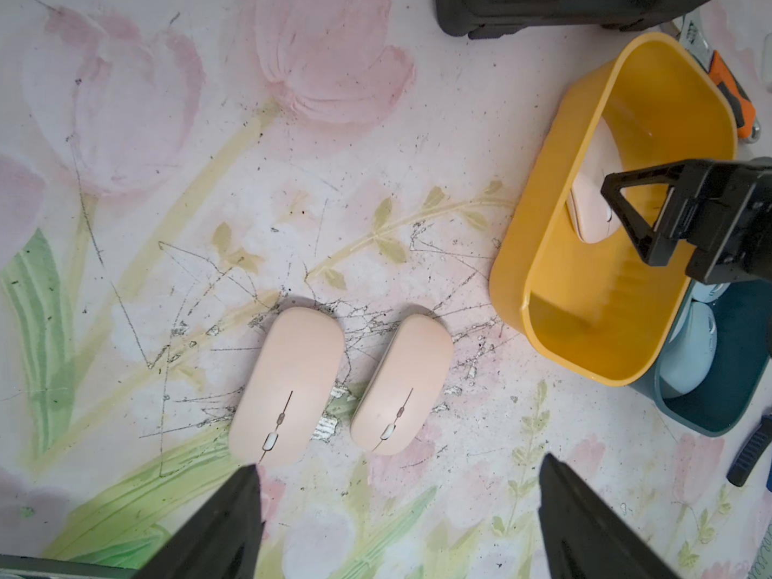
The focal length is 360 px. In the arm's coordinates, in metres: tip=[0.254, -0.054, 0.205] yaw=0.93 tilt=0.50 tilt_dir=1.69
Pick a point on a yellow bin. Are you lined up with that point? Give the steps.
Yellow bin: at (591, 305)
Going straight down, the gripper lands at: (311, 325)
Error right in the picture ~ 0.277 m
Error up in the picture ~ -0.009 m, after correcting for the viewing angle (in raw pixels, the point is above the landing spot)
Picture right, in the arm's axes = (cos(yaw), sin(yaw)) = (cos(0.93), sin(0.93)) = (0.598, 0.802)
Picture up, in the arm's axes = (-sin(yaw), cos(yaw)) = (-0.802, 0.598)
Move = error right * picture right + error up * picture up = 0.277 * (0.598, 0.802) + (-0.009) * (-0.802, 0.598) = (0.173, 0.217) m
New position = tip + move = (0.254, -0.054) + (0.173, 0.217) = (0.427, 0.163) m
Length of the move = sqrt(0.173**2 + 0.217**2) = 0.278 m
Lined up (within 0.02 m)? 0.278 >= 0.02, so no
